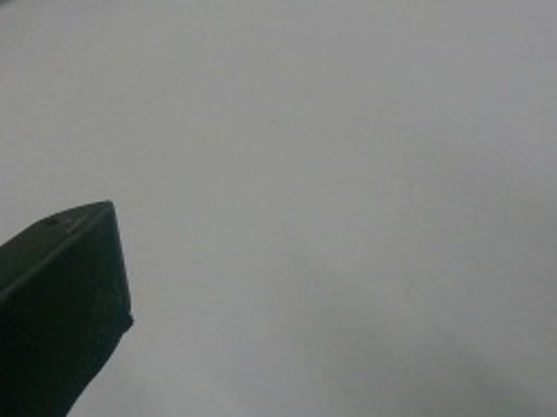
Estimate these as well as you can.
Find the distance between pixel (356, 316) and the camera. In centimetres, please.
The depth of pixel (356, 316) is 14.7 centimetres.
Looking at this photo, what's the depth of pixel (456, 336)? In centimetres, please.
Pixel (456, 336) sits 13.5 centimetres from the camera.
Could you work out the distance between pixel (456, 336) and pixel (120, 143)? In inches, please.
The actual distance between pixel (456, 336) and pixel (120, 143) is close to 6.6 inches.
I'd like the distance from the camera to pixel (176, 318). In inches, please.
Pixel (176, 318) appears at a camera distance of 6.4 inches.
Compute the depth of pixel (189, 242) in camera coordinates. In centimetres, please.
The camera sees pixel (189, 242) at a depth of 18.1 centimetres.
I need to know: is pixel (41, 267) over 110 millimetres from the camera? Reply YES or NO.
NO
